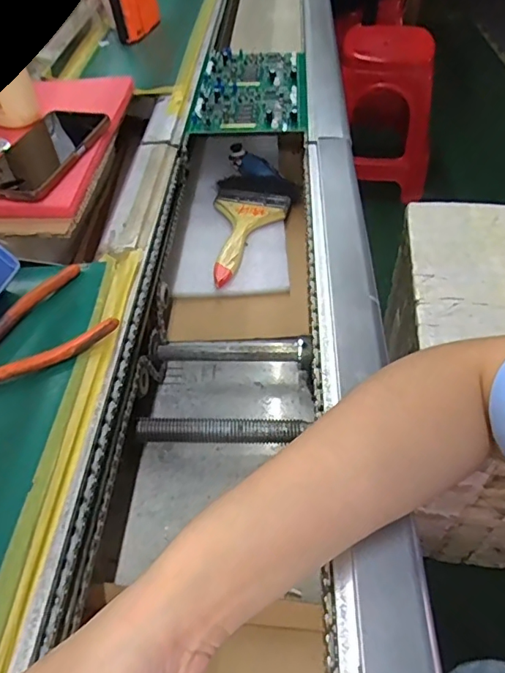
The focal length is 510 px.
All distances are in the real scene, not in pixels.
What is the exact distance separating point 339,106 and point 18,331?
480 millimetres

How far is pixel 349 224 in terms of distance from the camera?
46.7 cm

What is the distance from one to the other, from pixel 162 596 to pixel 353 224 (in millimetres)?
356

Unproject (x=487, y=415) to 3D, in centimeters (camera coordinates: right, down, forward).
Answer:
(12.4, 4.2, 26.8)

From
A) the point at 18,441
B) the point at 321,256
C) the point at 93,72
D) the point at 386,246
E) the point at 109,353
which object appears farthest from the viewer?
the point at 386,246

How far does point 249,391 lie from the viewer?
0.49 meters

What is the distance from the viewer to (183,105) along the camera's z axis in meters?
0.67

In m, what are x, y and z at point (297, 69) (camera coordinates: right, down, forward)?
(0.066, -0.390, 0.744)

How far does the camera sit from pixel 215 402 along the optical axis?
1.599ft

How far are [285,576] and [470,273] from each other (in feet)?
2.25

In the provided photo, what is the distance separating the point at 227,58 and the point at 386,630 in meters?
0.80

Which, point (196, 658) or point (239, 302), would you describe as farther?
point (239, 302)

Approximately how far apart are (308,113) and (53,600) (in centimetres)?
59.5

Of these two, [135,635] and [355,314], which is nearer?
[135,635]

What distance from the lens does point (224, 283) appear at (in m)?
0.57

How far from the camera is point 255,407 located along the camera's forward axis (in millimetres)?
481

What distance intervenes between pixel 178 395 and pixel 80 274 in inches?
5.74

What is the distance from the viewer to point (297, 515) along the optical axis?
0.24 metres

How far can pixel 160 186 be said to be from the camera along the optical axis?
21.30 inches

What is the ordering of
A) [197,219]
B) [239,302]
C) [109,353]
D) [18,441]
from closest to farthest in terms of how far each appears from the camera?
[18,441], [109,353], [239,302], [197,219]

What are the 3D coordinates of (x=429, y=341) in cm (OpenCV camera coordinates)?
(24.8, 0.8, 71.5)

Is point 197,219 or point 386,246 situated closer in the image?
point 197,219

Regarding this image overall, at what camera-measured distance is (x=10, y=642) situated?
254mm
